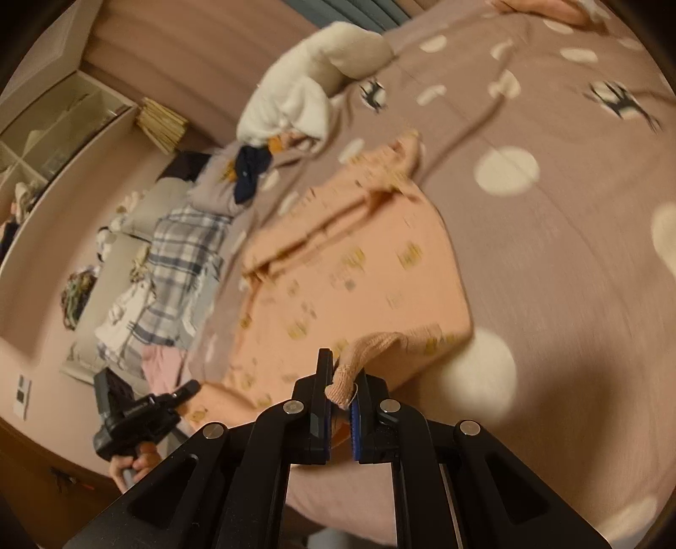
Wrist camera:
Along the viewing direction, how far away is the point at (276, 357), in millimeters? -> Its depth is about 289 millimeters.
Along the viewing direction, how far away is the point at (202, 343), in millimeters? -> Its depth is about 535 millimeters.
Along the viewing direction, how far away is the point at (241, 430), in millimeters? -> Its depth is about 72 millimeters.
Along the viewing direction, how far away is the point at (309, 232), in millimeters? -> Its depth is about 352 millimeters.
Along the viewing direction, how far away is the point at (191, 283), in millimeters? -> Its depth is about 757 millimeters.
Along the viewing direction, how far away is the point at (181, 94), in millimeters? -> Its depth is about 1006 millimeters.
